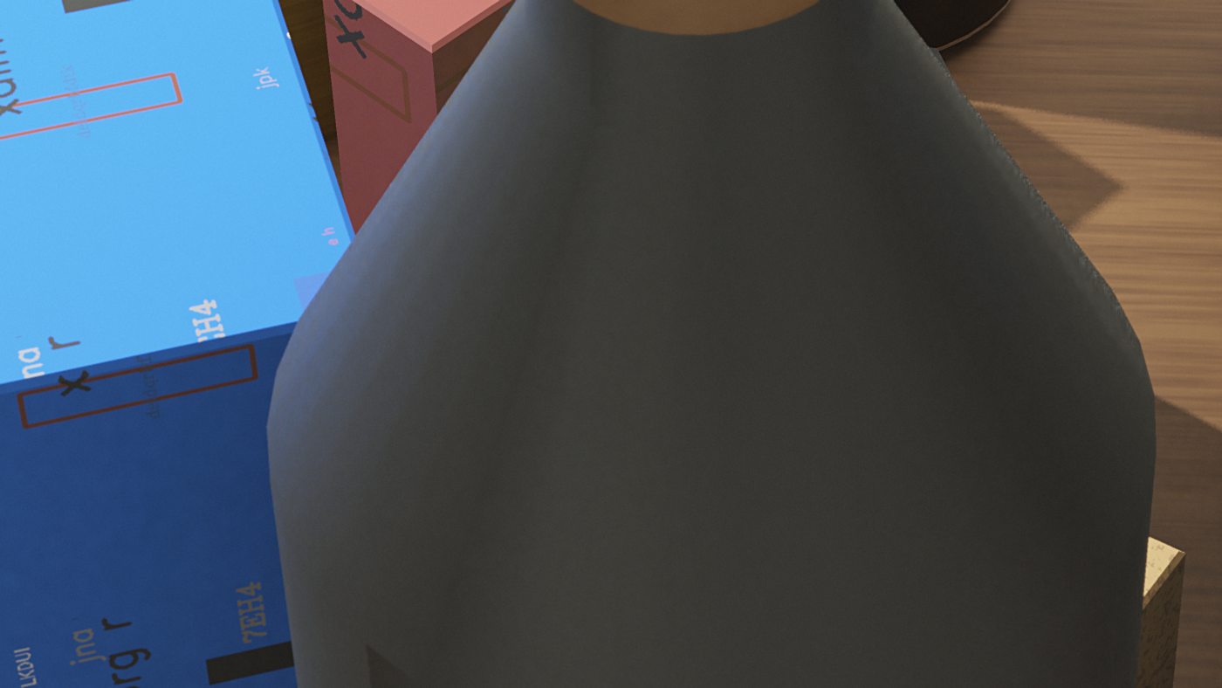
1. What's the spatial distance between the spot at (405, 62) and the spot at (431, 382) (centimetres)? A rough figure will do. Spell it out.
Thirty-two centimetres.
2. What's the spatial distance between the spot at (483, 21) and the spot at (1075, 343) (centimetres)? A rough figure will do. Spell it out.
Thirty-one centimetres.
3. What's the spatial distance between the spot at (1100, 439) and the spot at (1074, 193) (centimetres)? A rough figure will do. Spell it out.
Thirty-eight centimetres.
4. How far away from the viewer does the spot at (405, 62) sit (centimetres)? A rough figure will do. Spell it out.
Seventy centimetres.
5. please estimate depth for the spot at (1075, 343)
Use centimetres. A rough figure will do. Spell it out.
Forty centimetres.
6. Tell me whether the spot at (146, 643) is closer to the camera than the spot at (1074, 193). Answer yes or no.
Yes.
